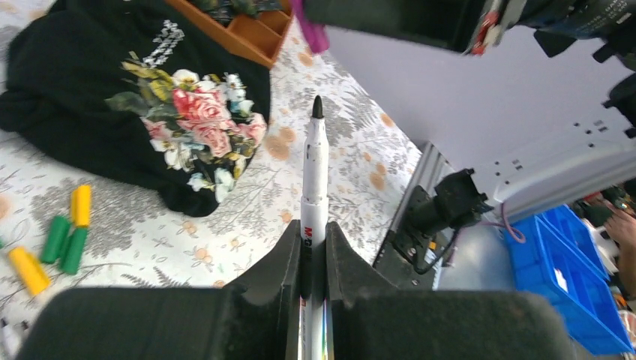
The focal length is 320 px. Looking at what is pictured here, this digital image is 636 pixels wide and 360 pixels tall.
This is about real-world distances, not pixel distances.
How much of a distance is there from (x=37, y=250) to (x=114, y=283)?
0.067 meters

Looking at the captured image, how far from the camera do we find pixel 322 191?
109 millimetres

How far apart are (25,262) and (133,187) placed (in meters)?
0.112

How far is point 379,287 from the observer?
0.242 ft

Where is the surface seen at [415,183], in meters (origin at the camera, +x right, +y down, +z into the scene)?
(0.213, 0.002, 0.713)

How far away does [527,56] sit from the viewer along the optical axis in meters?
0.677

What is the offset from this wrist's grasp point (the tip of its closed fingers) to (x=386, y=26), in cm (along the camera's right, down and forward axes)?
(3.7, -10.0, 1.7)

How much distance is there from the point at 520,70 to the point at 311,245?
2.546 ft

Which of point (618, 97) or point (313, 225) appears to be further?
point (618, 97)

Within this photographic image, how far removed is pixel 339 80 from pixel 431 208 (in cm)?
35.6

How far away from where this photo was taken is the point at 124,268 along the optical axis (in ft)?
1.003

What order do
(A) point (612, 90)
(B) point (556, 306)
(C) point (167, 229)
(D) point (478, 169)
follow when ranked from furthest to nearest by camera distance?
(B) point (556, 306), (D) point (478, 169), (A) point (612, 90), (C) point (167, 229)

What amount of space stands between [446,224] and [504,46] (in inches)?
16.39

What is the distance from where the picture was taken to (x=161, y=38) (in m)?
0.421

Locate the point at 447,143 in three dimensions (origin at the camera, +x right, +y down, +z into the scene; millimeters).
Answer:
(338, -103, 850)

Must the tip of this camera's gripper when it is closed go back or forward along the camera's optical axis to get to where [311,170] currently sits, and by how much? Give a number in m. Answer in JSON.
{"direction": "back", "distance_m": 0.043}

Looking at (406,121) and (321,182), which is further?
(406,121)

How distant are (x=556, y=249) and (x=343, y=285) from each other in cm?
100.8

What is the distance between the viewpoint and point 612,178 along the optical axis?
26.89 inches

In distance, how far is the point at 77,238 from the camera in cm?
28.7

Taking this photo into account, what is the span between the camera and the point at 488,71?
0.720 metres

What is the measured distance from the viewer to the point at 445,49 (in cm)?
17.1

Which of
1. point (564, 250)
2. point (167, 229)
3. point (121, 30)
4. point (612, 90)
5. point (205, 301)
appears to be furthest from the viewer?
point (564, 250)

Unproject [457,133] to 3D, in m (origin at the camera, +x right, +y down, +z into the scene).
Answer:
(0.353, -0.127, 0.825)

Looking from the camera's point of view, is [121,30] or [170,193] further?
[121,30]

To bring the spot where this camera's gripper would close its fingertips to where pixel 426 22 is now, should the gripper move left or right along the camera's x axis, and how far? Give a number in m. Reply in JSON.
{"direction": "right", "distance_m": 0.059}

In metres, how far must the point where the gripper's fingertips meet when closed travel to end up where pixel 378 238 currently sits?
0.421
